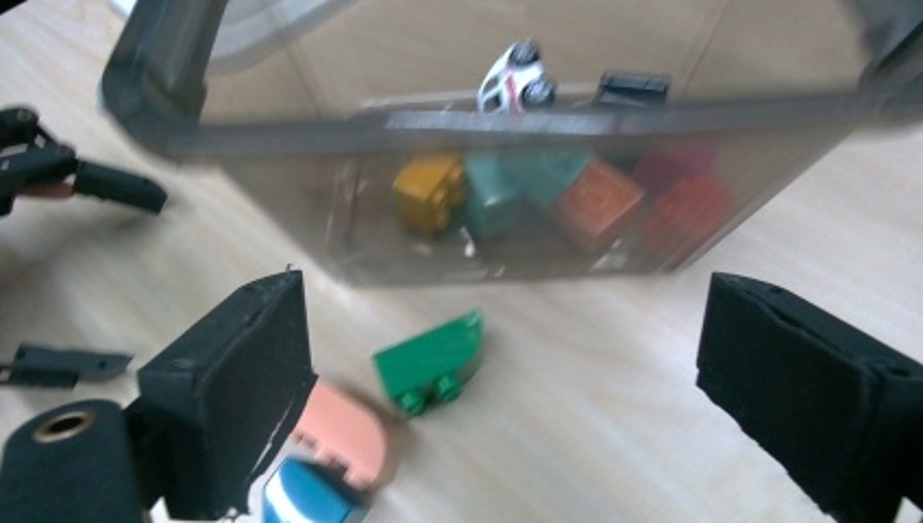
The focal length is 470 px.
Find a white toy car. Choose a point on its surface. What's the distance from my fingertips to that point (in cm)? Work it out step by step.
Where the fingertips would meet: at (498, 288), depth ≈ 11.2 cm
White toy car: at (517, 88), depth ≈ 23.5 cm
Forward = object depth − fingertip depth = 23.5 − 11.2 = 12.3 cm
Right of the fingertips ≈ 1.9 cm
Down from the fingertips ≈ -9.3 cm
Straight-line distance = √(forward² + right² + down²) = √(12.3² + 1.9² + (-9.3)²) = 15.5 cm
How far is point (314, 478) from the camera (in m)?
0.173
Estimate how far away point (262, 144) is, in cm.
11.6
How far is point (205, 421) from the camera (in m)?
0.061
